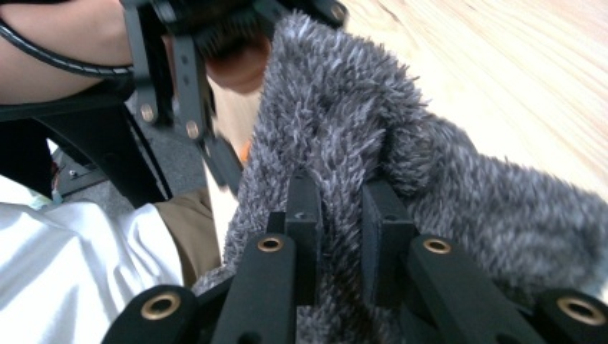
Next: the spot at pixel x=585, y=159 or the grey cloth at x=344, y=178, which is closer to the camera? The grey cloth at x=344, y=178.
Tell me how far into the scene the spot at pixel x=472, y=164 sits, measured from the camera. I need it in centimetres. 10 centimetres.
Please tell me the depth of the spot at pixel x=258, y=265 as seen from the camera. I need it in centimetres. 6 centimetres.
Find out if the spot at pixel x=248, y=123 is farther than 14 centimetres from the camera Yes.
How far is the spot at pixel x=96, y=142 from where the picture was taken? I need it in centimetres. 42 centimetres.
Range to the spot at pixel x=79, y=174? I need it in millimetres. 1282 millimetres.
